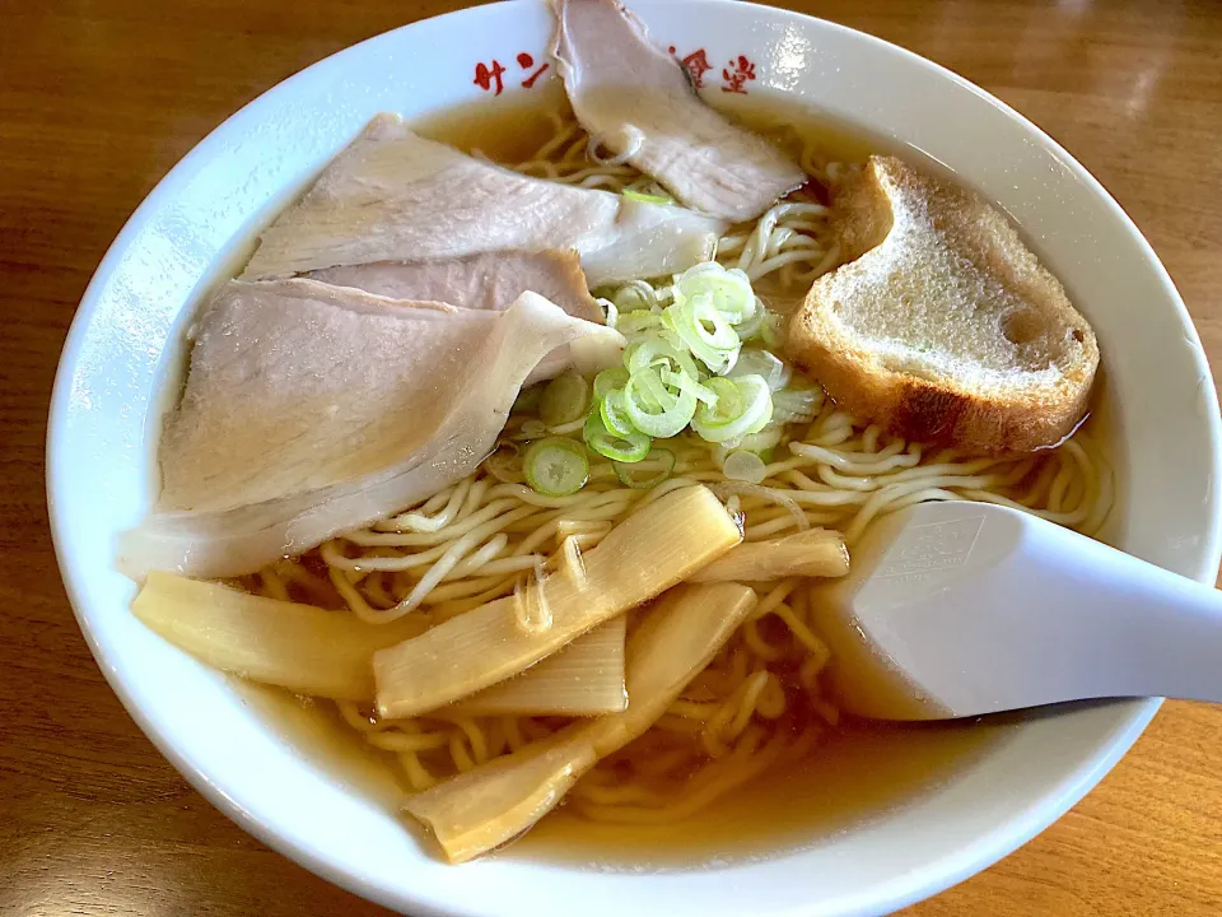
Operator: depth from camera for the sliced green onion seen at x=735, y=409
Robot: about 194mm
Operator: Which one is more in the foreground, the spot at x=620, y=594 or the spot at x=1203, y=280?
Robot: the spot at x=620, y=594
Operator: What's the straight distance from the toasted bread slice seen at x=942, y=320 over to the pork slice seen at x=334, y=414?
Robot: about 110mm
